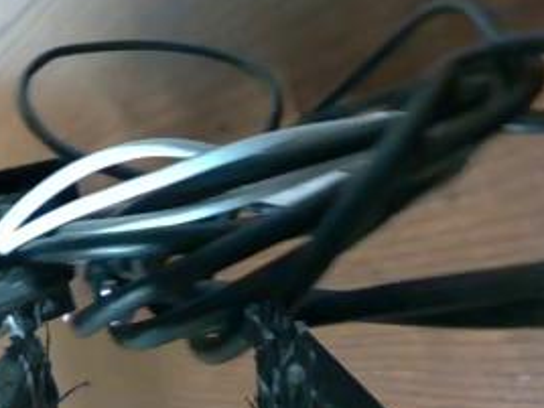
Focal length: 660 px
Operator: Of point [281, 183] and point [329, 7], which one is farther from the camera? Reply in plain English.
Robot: That's point [329, 7].
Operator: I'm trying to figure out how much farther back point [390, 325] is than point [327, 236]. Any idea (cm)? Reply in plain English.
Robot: Point [390, 325] sits 11.9 cm further back.
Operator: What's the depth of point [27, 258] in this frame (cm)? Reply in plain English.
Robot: Close to 12.5 cm.
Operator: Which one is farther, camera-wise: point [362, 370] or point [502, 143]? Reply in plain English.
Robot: Point [362, 370] is further away.
